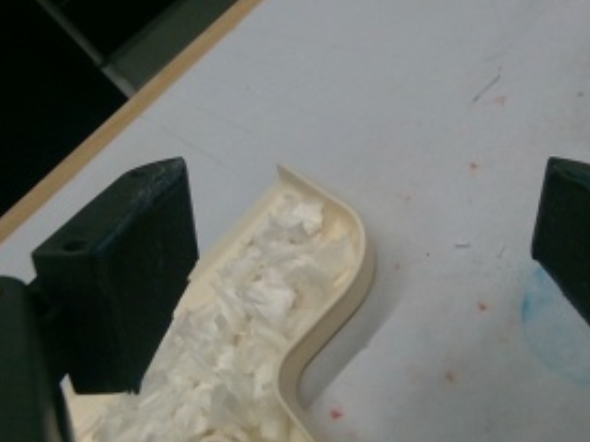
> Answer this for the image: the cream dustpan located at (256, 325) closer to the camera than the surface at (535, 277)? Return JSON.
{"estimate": false}
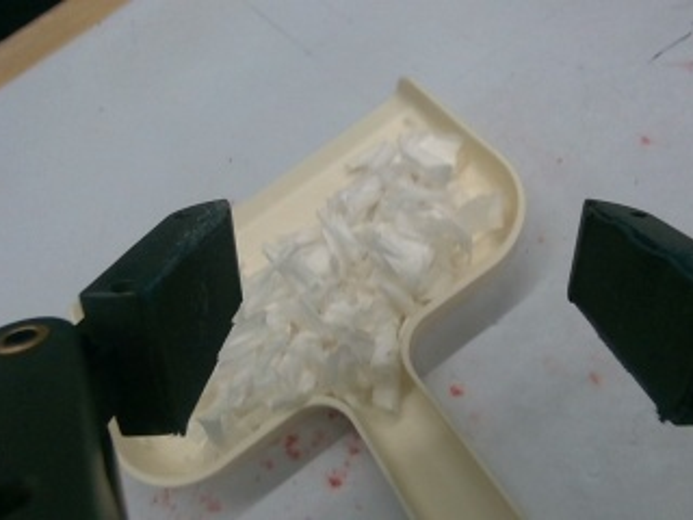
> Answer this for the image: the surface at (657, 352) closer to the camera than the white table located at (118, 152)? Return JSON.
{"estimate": true}
